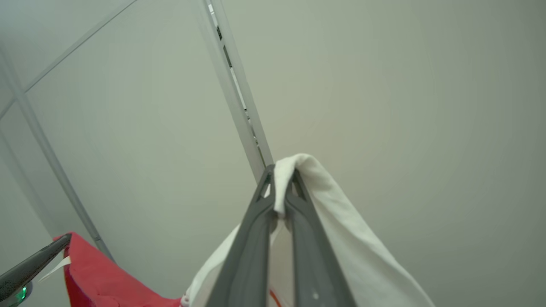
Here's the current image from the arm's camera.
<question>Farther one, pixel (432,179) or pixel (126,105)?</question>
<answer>Pixel (126,105).</answer>
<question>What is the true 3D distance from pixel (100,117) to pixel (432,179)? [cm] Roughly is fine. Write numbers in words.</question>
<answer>Ninety-three centimetres.</answer>
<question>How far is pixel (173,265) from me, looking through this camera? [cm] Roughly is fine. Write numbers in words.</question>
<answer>Seventy-three centimetres.</answer>
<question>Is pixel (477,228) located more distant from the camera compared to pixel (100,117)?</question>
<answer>No.</answer>
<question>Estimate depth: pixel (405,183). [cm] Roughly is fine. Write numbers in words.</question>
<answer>Fifty-one centimetres.</answer>
